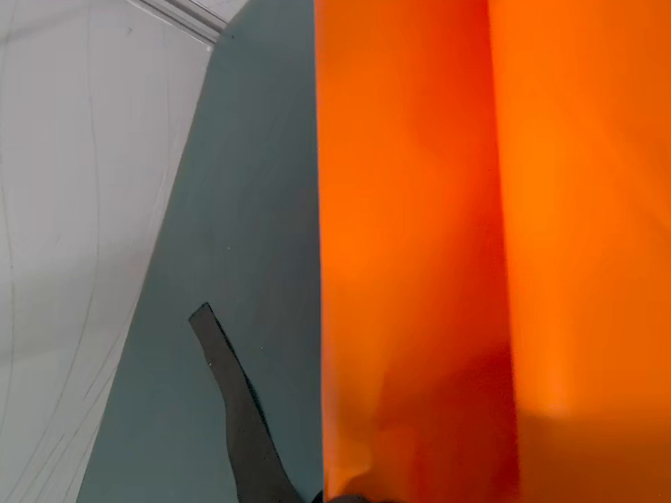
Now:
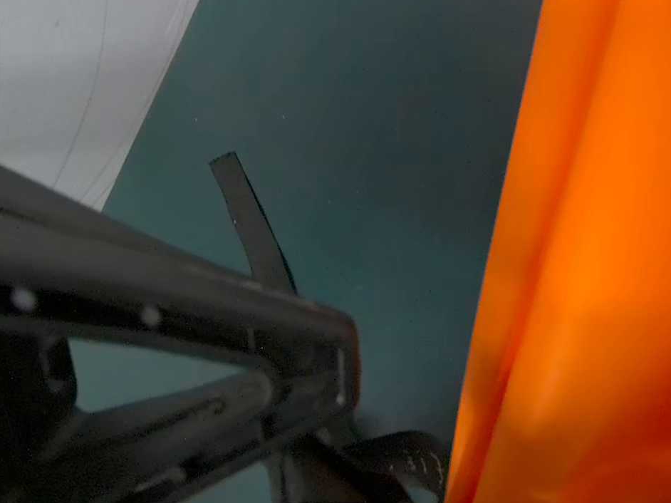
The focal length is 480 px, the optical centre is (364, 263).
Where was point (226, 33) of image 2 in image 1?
[189, 197]
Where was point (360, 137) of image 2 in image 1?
[276, 232]
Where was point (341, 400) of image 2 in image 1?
moved
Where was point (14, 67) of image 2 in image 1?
[25, 276]
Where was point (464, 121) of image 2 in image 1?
hidden
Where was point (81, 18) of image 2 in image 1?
[75, 221]
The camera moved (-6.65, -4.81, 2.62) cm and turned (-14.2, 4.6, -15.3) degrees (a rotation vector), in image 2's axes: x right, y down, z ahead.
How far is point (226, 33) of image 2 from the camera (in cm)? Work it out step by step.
In image 1: (189, 197)
Lens distortion: small, but non-square pixels can throw off triangulation
Depth ≈ 48.4 cm
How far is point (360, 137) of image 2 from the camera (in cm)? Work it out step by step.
In image 1: (276, 232)
Lens distortion: small, but non-square pixels can throw off triangulation
Depth ≈ 28.5 cm
